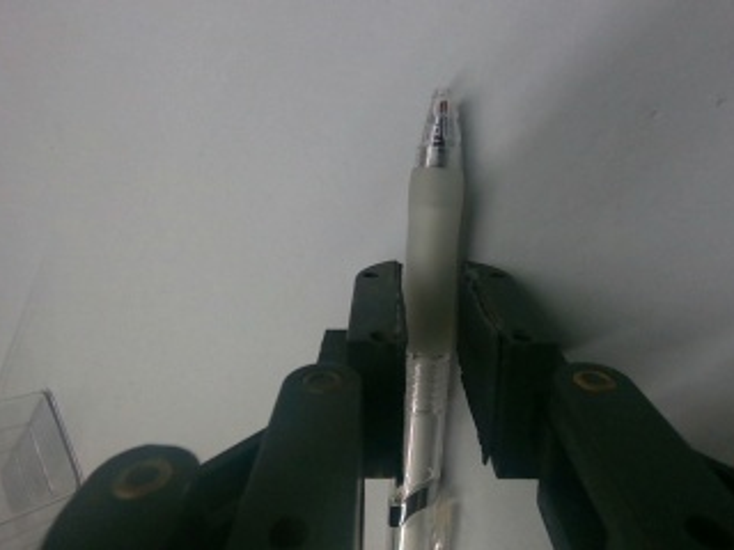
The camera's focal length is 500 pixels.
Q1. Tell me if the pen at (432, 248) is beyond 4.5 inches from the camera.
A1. No

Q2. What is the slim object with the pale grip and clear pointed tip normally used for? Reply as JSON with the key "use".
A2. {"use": "writing"}

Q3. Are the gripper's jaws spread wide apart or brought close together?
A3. The jaws are brought close together.

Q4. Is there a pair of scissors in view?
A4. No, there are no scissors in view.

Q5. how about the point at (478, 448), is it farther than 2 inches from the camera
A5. Yes

